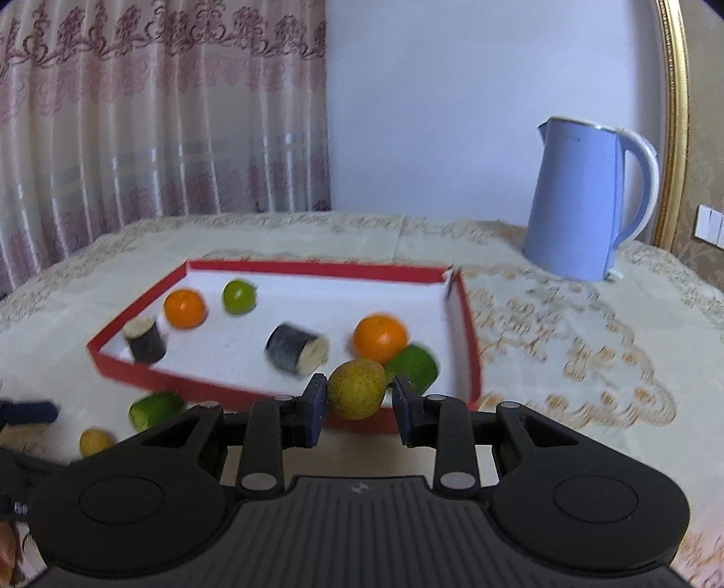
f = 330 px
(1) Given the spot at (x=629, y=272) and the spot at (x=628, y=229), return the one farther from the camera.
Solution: That's the spot at (x=629, y=272).
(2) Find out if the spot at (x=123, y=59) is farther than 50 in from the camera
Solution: No
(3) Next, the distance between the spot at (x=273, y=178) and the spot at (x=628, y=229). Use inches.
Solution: My estimate is 45.0 in.
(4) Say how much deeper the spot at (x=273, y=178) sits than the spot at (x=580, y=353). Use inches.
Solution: The gap is 36.3 in.
